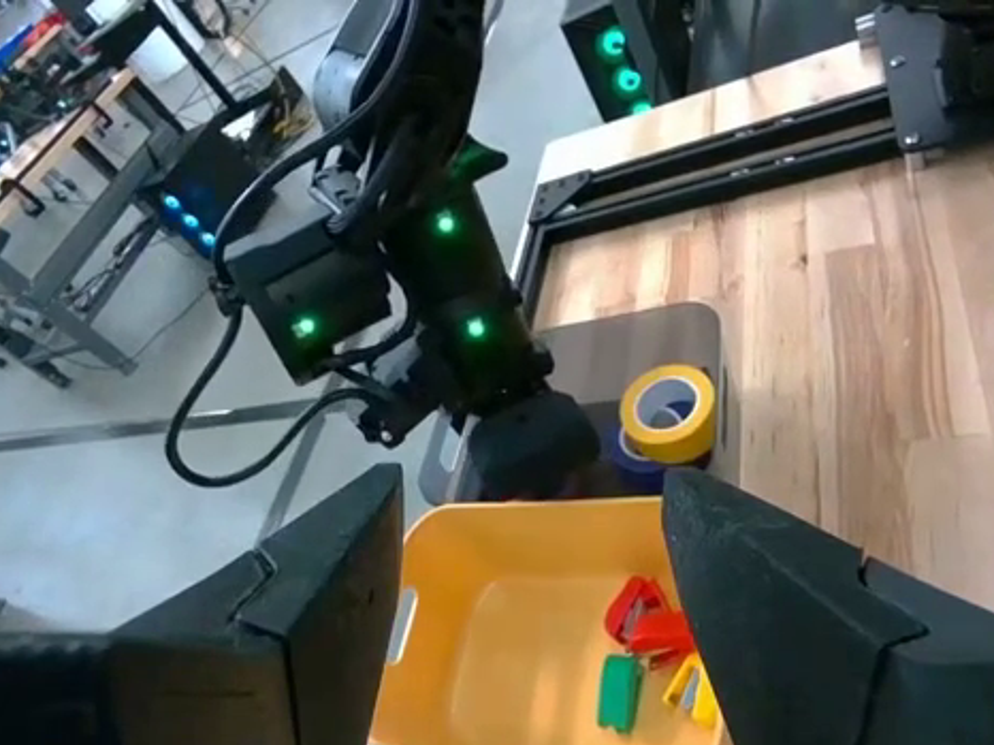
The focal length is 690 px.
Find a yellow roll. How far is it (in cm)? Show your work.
Position in the image: (672, 445)
Edge pixels: (621, 415), (715, 415)
Apparent span = 715 - 621 = 94 px
Real span ≈ 5.9 cm
Depth = focal length * real span / apparent span = 690 * 5.9 / 94 = 43.3 cm
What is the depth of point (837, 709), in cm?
6.3
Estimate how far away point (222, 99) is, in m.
3.995
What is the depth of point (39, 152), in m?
2.983
